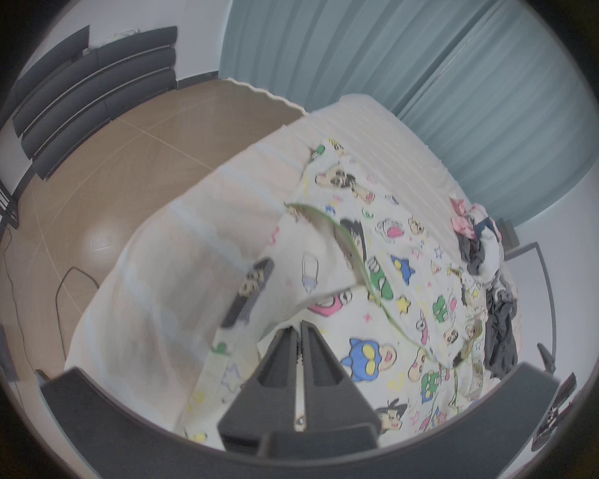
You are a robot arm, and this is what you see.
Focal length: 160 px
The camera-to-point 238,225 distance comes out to 6 inches.
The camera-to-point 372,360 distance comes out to 5 inches.
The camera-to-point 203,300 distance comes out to 4 inches.
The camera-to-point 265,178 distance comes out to 8 inches.
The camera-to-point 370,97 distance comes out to 29 inches.
